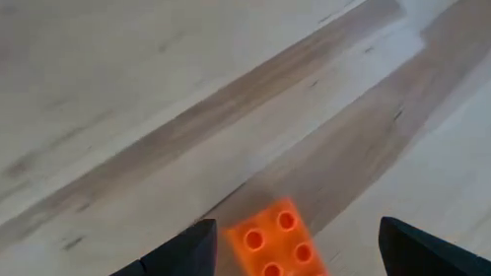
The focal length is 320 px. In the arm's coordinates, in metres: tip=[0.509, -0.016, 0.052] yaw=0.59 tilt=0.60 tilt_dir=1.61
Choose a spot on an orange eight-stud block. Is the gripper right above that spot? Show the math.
Orange eight-stud block: at (270, 239)
Spot straight below the gripper: (270, 228)
Offset right in the picture ≈ 0.000 m
Offset up in the picture ≈ -0.004 m
Picture right, in the arm's axes = (cos(yaw), sin(yaw)) = (cos(0.59), sin(0.59)) = (0.831, 0.556)
Picture up, in the arm's axes = (-sin(yaw), cos(yaw)) = (-0.556, 0.831)
Move = offset right × picture right + offset up × picture up = 0.000 × (0.831, 0.556) + (-0.004) × (-0.556, 0.831) = (0.002, -0.003) m
New position = tip + move = (0.509, -0.016) + (0.002, -0.003) = (0.511, -0.019) m
Length of the move = √(0.002² + (-0.003)²) = 0.004 m
Lined up (within 0.02 m)? 0.004 < 0.02, so yes
